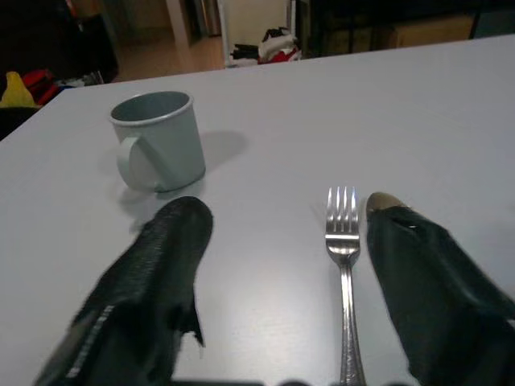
From the image, the width of the mug is estimated at 8 cm.
